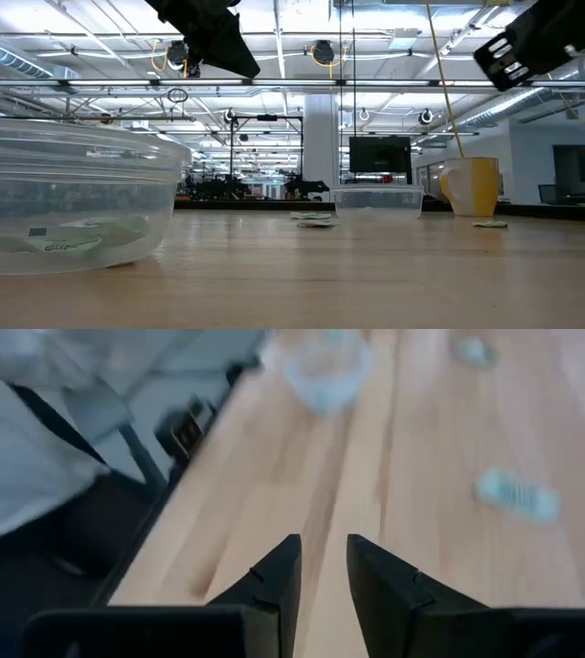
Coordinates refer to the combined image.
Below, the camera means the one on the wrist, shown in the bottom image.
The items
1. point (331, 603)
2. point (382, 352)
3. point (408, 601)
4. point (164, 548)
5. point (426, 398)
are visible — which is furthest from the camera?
point (382, 352)

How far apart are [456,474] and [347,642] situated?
0.189 m

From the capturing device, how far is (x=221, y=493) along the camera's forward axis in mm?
325

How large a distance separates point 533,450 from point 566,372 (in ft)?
0.465

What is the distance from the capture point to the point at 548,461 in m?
0.276

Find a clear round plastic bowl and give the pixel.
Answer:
(325, 370)

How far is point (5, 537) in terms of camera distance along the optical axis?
0.463m

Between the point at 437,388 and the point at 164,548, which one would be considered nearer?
the point at 164,548

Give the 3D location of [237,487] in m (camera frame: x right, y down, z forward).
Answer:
(-0.063, -0.009, 0.327)

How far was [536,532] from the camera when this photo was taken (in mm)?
239

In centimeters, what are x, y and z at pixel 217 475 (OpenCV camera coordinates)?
(-9.1, -2.4, 34.4)

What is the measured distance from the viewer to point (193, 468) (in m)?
0.357

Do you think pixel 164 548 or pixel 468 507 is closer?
pixel 468 507

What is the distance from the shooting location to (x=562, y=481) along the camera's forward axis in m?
0.261

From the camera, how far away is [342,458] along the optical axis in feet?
1.064

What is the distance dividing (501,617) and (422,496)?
0.260m

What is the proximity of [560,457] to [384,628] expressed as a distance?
0.315 m

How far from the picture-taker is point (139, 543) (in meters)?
0.302
